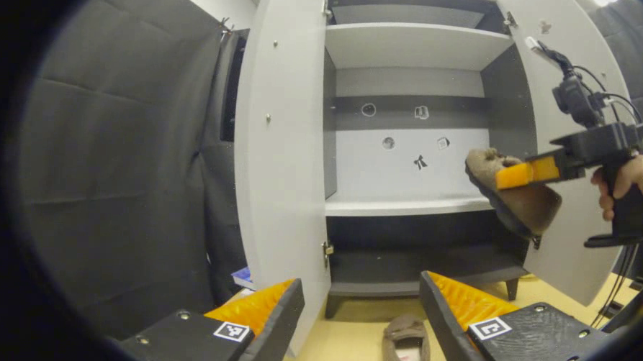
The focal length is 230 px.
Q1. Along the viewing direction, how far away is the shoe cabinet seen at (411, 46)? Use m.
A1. 0.475 metres, roughly.

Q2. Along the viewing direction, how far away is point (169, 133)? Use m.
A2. 0.865 metres, roughly.

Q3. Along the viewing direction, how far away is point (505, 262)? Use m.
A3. 0.409 metres, roughly.

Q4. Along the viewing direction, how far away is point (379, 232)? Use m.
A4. 0.663 metres, roughly.

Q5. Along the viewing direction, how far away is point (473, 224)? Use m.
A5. 0.585 metres, roughly.

